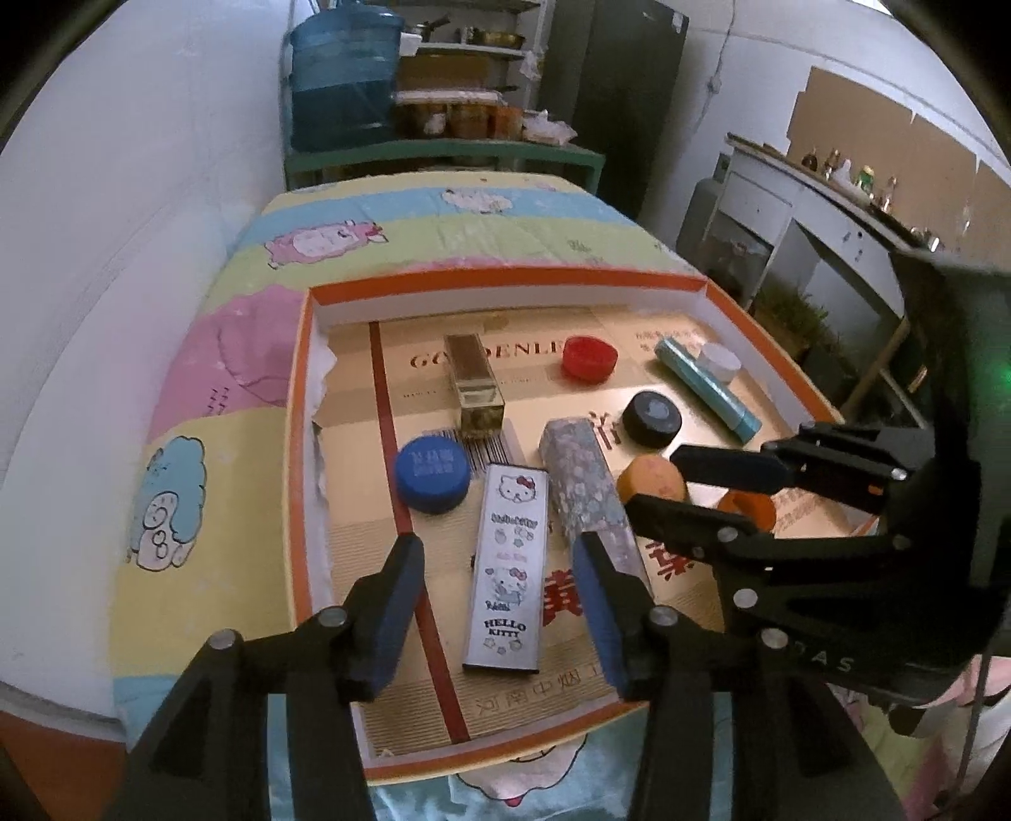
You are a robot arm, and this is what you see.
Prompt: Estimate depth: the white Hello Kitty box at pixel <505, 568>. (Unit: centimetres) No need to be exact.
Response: 13 cm

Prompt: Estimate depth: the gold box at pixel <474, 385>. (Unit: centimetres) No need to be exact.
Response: 16 cm

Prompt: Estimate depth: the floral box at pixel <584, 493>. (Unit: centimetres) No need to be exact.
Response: 14 cm

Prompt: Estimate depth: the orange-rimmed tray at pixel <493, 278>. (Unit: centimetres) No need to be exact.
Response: 22 cm

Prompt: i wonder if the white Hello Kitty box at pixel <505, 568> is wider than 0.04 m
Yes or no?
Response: no

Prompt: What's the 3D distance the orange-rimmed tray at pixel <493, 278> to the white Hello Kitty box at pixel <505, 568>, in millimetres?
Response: 174 mm

